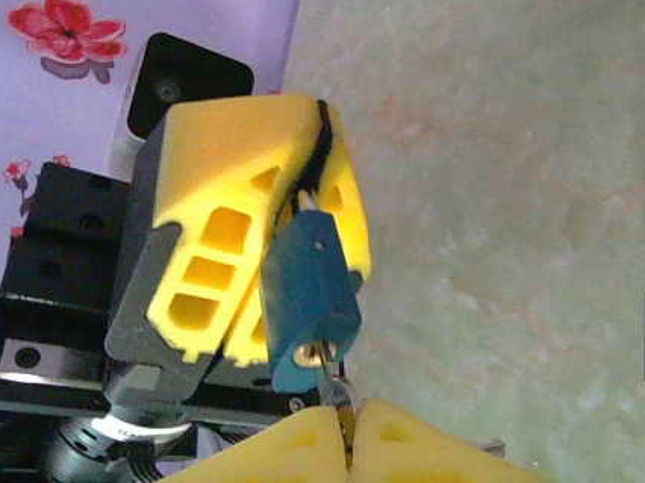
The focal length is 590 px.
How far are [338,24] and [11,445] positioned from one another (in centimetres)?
40.5

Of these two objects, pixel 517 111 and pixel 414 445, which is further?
pixel 517 111

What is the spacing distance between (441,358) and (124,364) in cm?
19.2

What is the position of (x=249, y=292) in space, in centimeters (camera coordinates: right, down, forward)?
(-1.7, 1.2, 13.7)

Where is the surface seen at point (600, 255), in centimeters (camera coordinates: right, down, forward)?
(10.4, 0.5, 21.7)

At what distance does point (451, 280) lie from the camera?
0.301 m

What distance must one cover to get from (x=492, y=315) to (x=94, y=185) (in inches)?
7.04

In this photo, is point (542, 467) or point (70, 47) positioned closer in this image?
point (542, 467)

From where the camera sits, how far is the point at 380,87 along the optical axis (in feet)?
1.336

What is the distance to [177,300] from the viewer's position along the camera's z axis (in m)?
0.136

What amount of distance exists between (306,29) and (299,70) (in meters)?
0.042

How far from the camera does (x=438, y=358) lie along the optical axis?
30.2 cm

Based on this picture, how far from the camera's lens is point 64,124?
646 millimetres

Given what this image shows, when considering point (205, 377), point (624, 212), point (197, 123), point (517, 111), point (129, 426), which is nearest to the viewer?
point (197, 123)

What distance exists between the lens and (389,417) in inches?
3.39

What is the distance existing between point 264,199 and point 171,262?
24 mm

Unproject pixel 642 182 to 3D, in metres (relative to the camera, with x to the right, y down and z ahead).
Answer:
(0.113, -0.021, 0.203)

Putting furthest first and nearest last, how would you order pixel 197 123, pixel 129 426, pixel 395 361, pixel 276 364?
pixel 395 361 → pixel 129 426 → pixel 197 123 → pixel 276 364

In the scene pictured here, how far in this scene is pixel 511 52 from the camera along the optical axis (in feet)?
0.919

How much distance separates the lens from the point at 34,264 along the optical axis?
0.526 feet

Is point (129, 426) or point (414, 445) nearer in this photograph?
point (414, 445)

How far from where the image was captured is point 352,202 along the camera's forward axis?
0.130 meters
